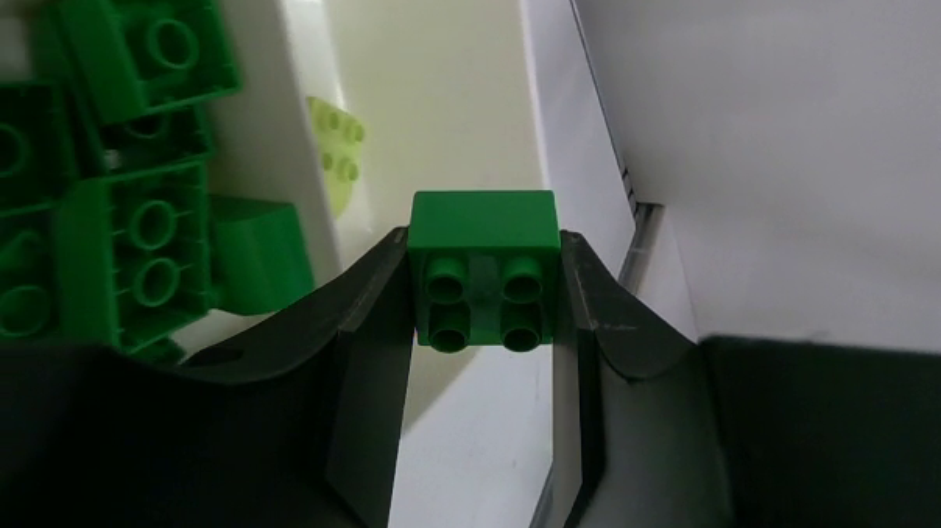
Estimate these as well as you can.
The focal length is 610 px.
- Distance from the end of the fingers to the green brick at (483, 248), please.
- Approx. 1.0 in.
